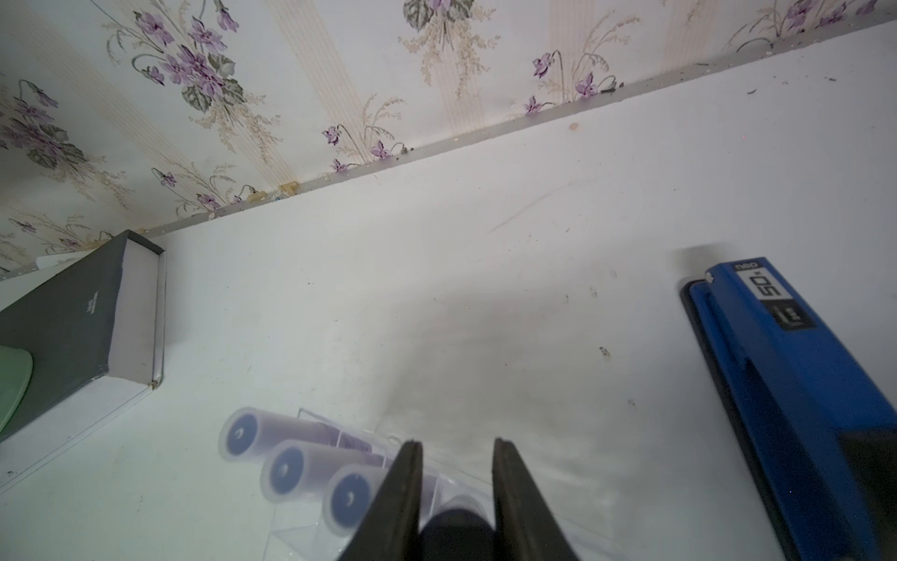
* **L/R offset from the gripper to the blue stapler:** 5.5 inches right
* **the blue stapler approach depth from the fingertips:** 1.0 inches
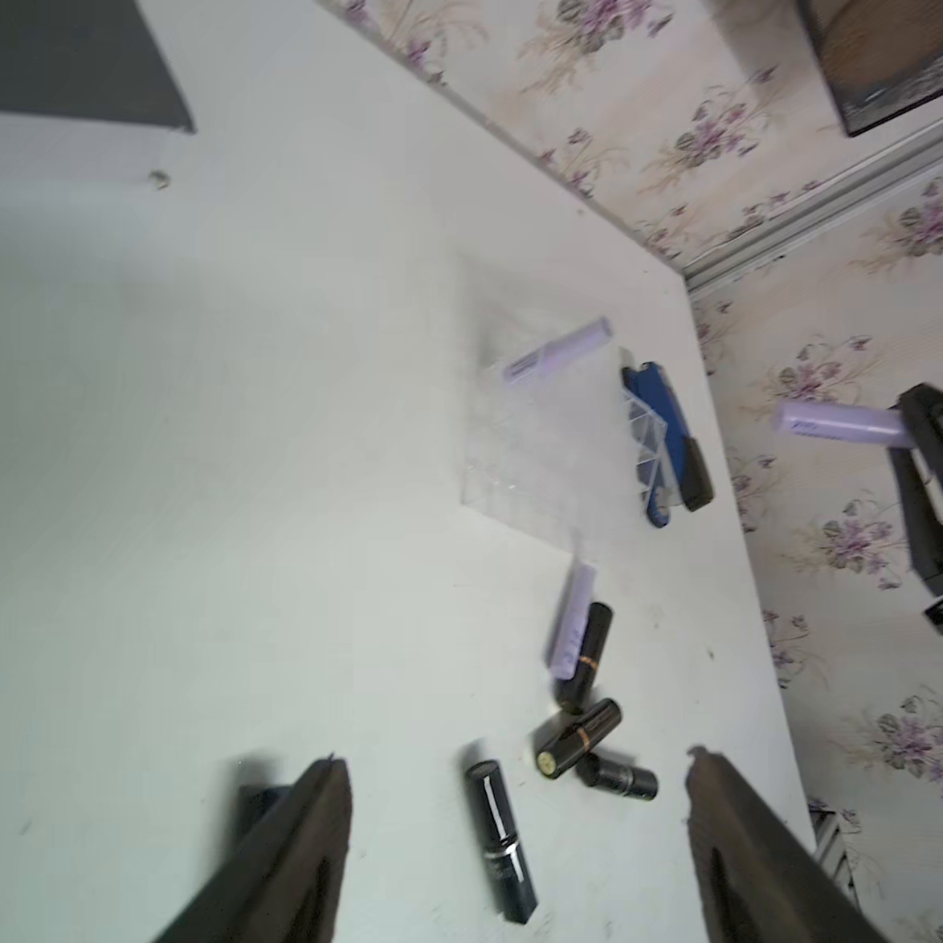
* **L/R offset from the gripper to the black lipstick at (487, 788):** 0.8 inches left
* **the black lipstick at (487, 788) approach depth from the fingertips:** 5.0 inches
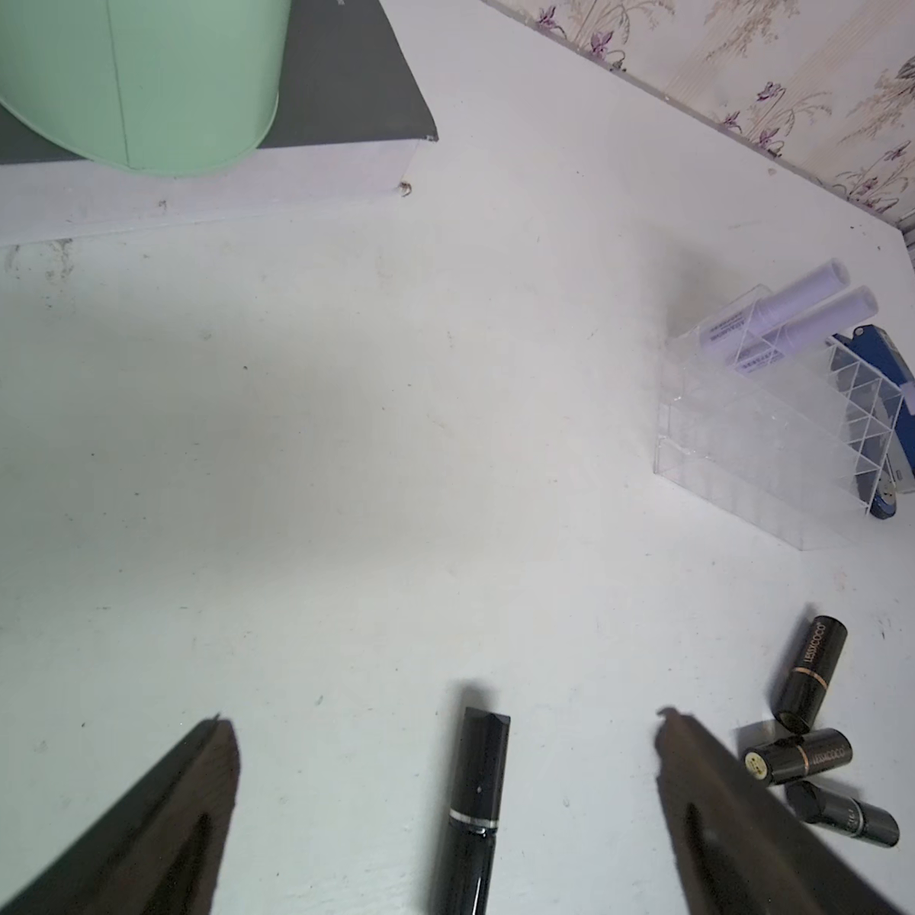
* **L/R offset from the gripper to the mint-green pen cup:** 3.7 inches left
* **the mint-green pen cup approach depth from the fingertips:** 5.0 inches
